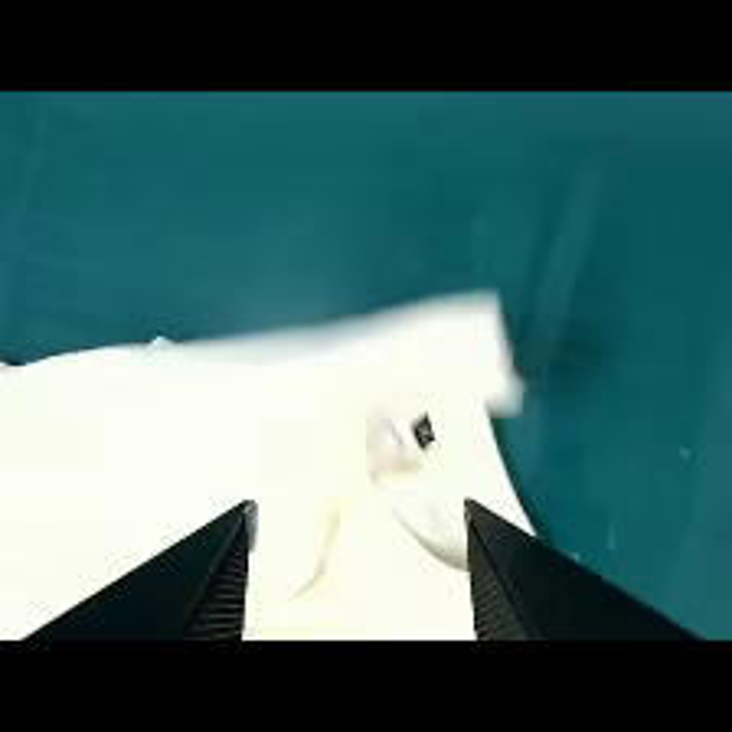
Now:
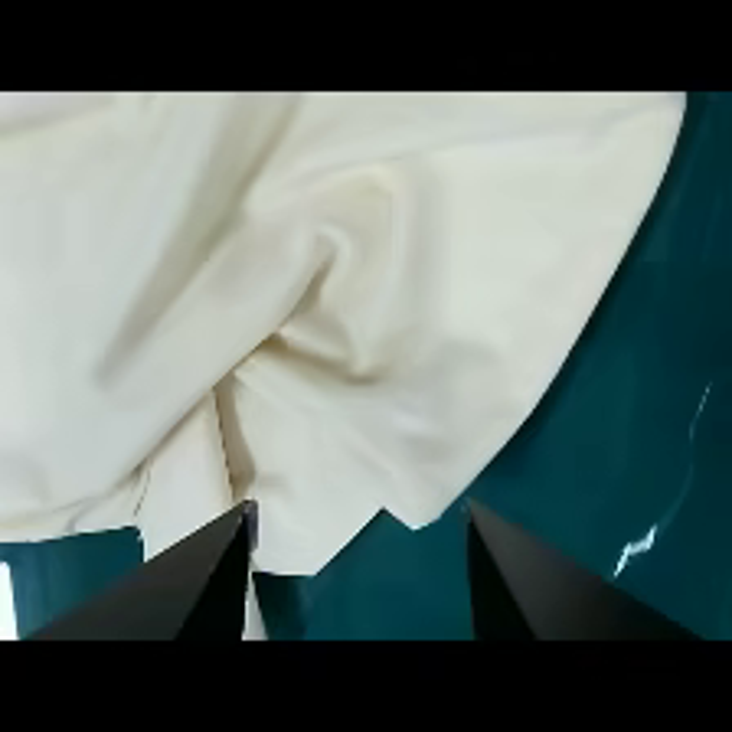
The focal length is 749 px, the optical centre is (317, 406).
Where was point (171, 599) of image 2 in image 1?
on the gripper
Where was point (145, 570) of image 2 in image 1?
on the gripper
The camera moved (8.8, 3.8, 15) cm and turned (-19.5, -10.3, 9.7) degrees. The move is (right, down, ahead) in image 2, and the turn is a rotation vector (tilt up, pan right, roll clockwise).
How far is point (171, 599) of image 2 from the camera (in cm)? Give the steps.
Match in image 1: it moves with the camera, so can't triangulate
Depth ≈ 14.1 cm
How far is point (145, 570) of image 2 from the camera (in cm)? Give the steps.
Match in image 1: it moves with the camera, so can't triangulate
Depth ≈ 15.4 cm
